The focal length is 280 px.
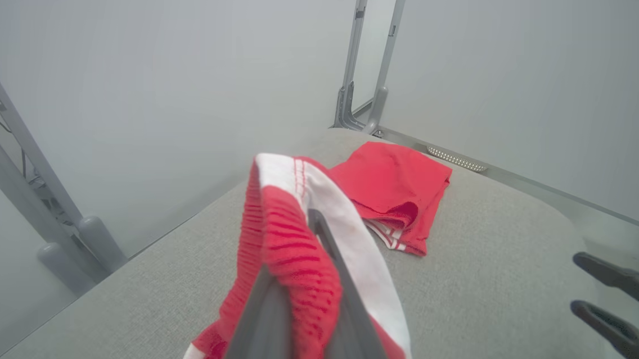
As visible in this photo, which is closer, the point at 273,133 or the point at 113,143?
the point at 113,143

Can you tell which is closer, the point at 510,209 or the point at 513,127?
the point at 510,209

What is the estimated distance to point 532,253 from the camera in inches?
14.16

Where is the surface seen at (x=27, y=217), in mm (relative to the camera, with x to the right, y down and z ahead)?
(-474, 60, 409)

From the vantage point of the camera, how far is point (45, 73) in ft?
1.234

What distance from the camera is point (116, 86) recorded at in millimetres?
461

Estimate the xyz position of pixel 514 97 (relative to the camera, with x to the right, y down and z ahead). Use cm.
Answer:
(49.6, -20.9, 72.5)

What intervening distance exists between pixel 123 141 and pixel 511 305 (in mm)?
652

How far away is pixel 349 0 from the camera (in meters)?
0.917

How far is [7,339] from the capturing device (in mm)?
426

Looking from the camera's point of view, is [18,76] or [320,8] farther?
[320,8]

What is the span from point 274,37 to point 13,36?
51.1 centimetres

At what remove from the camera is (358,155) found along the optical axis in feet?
1.471

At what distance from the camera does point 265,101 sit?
79.0cm

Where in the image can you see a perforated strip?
(457, 159)

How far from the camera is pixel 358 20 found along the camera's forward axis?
98.9 centimetres

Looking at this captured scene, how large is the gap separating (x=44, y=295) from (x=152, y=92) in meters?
0.433

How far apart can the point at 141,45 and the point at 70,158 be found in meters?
0.229
